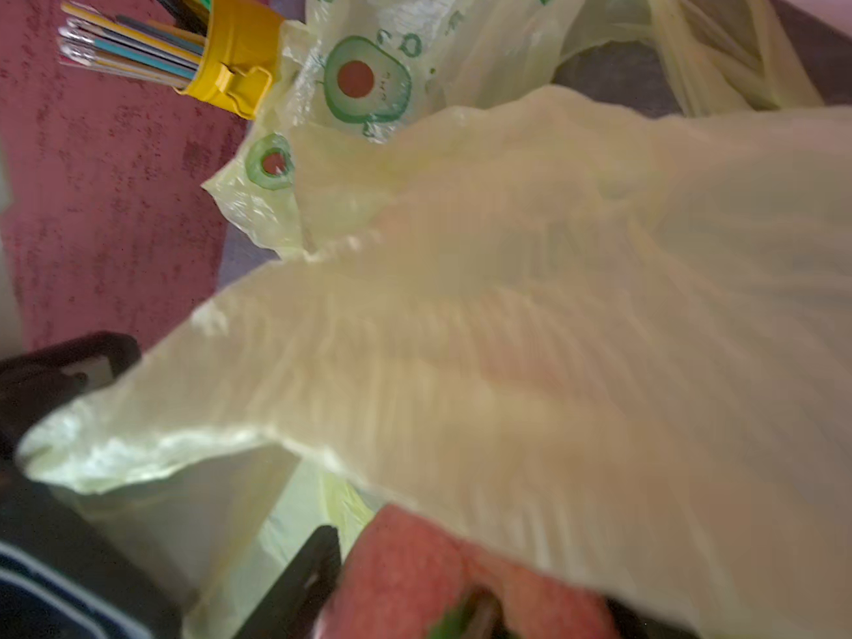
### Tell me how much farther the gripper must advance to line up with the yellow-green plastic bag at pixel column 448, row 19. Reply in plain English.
The yellow-green plastic bag at pixel column 448, row 19: 0.271 metres.

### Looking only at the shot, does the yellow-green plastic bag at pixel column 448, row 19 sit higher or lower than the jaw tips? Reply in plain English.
In the shot, the yellow-green plastic bag at pixel column 448, row 19 appears higher than the jaw tips.

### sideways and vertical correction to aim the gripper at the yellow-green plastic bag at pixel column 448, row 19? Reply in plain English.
0.005 metres left and 0.114 metres up, then it's aligned.

